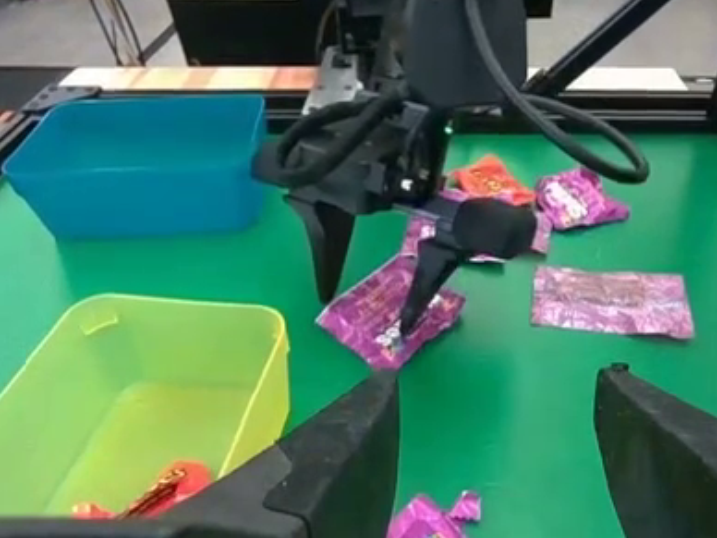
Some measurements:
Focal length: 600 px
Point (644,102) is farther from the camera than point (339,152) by 29.0 cm.
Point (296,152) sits 36.1 cm from the camera.
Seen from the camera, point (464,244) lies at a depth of 35.4 cm.
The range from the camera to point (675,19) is 294.1 cm.
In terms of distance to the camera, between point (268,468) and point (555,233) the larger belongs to point (555,233).
